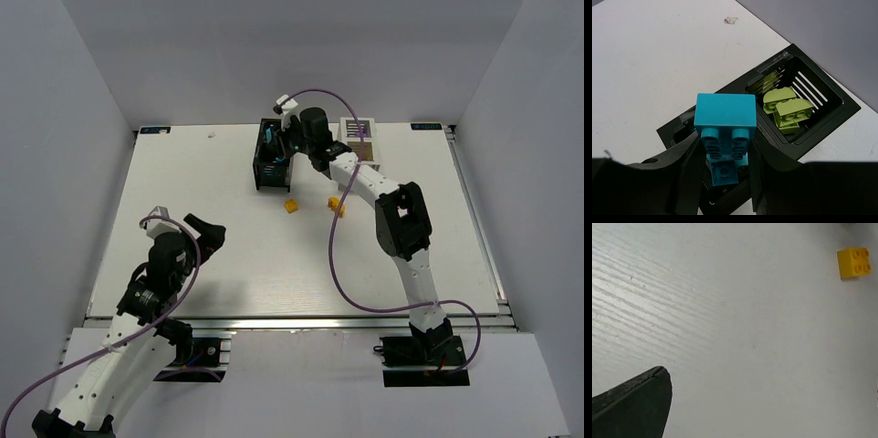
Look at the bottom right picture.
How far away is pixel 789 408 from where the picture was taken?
0.365 metres

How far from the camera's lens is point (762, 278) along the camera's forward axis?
35.9 centimetres

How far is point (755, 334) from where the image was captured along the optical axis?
351 millimetres

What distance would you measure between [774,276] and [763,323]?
0.050m

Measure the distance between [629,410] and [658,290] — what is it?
0.197 metres

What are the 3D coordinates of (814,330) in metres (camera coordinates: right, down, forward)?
(0.085, 0.000, 0.392)

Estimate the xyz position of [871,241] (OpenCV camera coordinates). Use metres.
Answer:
(0.174, -0.113, 0.456)

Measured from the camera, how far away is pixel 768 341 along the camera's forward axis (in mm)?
358

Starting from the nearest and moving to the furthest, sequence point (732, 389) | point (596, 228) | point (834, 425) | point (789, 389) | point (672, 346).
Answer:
point (596, 228) < point (672, 346) < point (732, 389) < point (789, 389) < point (834, 425)

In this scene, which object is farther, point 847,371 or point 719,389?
point 847,371

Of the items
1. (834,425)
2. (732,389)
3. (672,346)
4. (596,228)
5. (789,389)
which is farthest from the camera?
(834,425)

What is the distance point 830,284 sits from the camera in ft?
1.343

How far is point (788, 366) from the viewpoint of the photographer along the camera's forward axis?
368 millimetres

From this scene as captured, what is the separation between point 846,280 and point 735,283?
154 mm

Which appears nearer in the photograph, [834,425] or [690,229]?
[690,229]

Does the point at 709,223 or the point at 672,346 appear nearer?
the point at 672,346

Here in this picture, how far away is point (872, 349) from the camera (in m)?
0.441

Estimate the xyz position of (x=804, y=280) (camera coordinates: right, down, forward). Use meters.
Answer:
(0.074, -0.053, 0.389)

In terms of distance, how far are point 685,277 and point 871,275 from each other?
0.828ft

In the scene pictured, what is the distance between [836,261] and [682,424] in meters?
0.247

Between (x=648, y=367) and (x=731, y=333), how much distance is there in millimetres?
79

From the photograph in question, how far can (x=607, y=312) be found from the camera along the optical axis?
28.3cm

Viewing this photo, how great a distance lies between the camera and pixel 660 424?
0.144 metres
